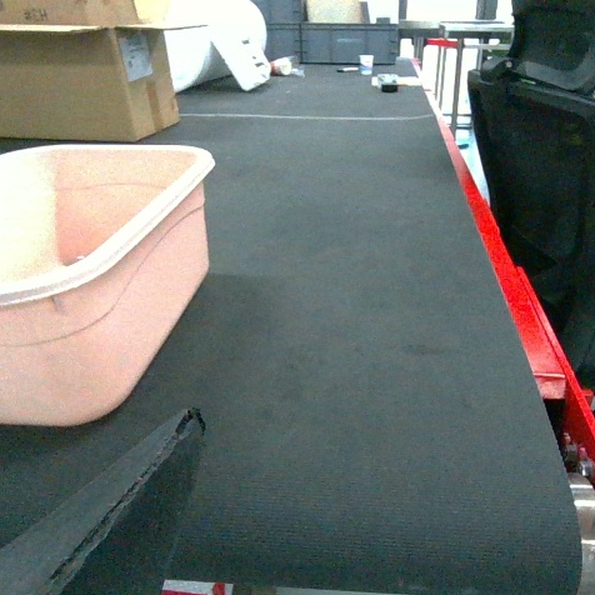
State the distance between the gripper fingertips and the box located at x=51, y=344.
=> The fingertips are 11.9 in from the box located at x=51, y=344.
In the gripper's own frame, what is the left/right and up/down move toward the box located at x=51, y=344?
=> The sideways and vertical offset from the gripper's axis to the box located at x=51, y=344 is 8.3 in left and 4.3 in down.
